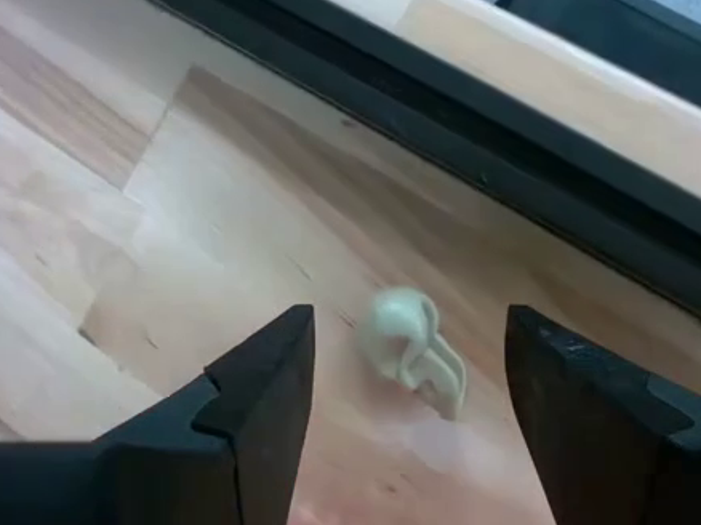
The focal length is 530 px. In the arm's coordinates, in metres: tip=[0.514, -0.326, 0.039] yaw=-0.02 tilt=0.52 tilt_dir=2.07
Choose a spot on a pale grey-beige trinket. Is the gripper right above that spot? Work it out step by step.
Pale grey-beige trinket: at (407, 346)
Spot straight below the gripper: (436, 331)
Offset right in the image ≈ -0.007 m
Offset up in the image ≈ -0.003 m
Image right, in the arm's axes = (cos(yaw), sin(yaw)) = (cos(-0.02), sin(-0.02)) = (1.000, -0.020)
Image up, in the arm's axes = (-sin(yaw), cos(yaw)) = (0.020, 1.000)
Move = offset right × image right + offset up × image up = -0.007 × (1.000, -0.020) + (-0.003) × (0.020, 1.000) = (-0.007, -0.003) m
New position = tip + move = (0.514, -0.326) + (-0.007, -0.003) = (0.507, -0.329) m
Length of the move = √((-0.007)² + (-0.003)²) = 0.008 m
Lined up (within 0.02 m)? 0.008 < 0.02, so yes
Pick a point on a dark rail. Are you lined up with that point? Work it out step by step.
Dark rail: at (535, 122)
Spot straight below the gripper: (436, 331)
Offset right in the image ≈ 0.023 m
Offset up in the image ≈ 0.045 m
Image right, in the arm's axes = (cos(yaw), sin(yaw)) = (cos(-0.02), sin(-0.02)) = (1.000, -0.020)
Image up, in the arm's axes = (-sin(yaw), cos(yaw)) = (0.020, 1.000)
Move = offset right × image right + offset up × image up = 0.023 × (1.000, -0.020) + 0.045 × (0.020, 1.000) = (0.024, 0.045) m
New position = tip + move = (0.514, -0.326) + (0.024, 0.045) = (0.538, -0.281) m
Length of the move = √(0.024² + 0.045²) = 0.051 m
Lined up (within 0.02 m)? 0.051 ≥ 0.02, so no
